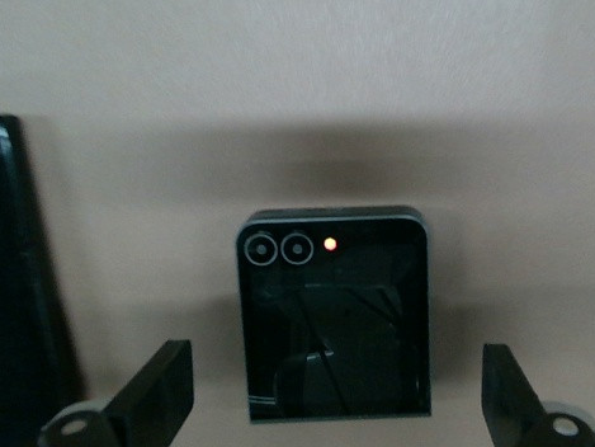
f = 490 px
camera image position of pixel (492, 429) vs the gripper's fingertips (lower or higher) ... lower
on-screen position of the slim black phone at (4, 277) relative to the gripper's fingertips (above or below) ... above
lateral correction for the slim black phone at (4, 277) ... left
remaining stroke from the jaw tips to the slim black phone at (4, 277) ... 2 centimetres
